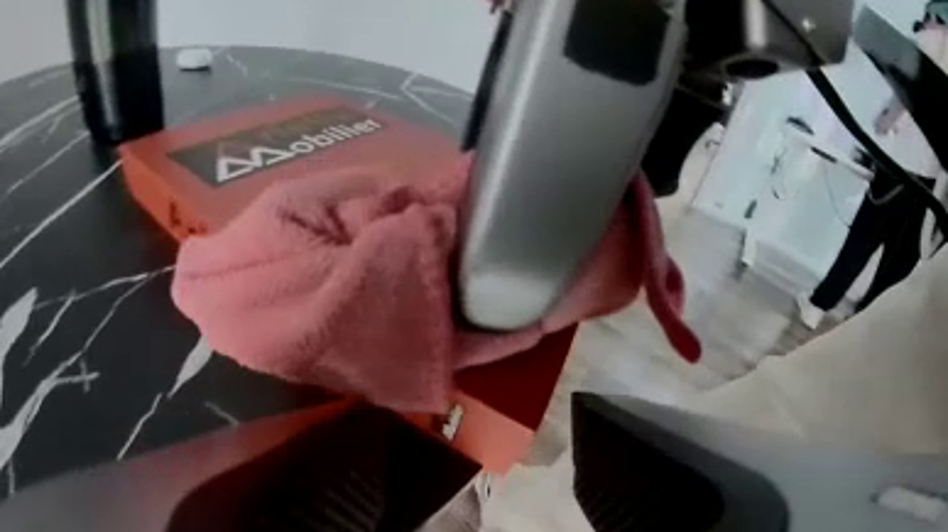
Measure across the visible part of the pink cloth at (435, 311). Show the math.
True size ≈ 6.2 cm
Endpoints: (422, 181), (445, 408)
Apparent size = sqrt((445 - 422)^2 + (408 - 181)^2) = 228 px
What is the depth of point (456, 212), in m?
0.095
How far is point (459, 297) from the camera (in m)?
0.093
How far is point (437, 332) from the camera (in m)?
0.088
